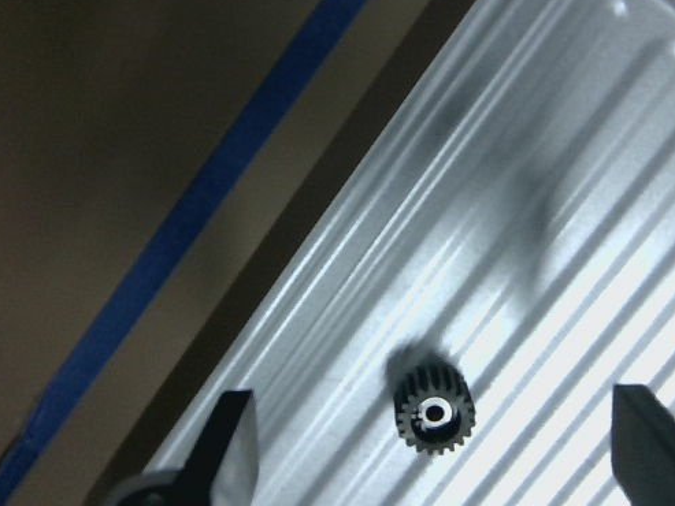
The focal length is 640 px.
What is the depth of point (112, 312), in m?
0.177
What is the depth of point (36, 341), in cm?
17.8
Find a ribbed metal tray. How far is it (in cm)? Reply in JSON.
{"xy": [579, 215], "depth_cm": 16.9}
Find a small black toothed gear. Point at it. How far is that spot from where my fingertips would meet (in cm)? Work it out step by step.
Where the fingertips would meet: at (430, 406), depth ~ 16.0 cm
Small black toothed gear: at (433, 402), depth ~ 16.6 cm
Forward = object depth - fingertip depth = 16.6 - 16.0 = 0.6 cm
Right of the fingertips ~ 0.1 cm
Down from the fingertips ~ 0.1 cm
Distance = sqrt(forward**2 + right**2 + down**2) = sqrt(0.6**2 + 0.1**2 + 0.1**2) = 0.6 cm
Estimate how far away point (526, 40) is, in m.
0.161
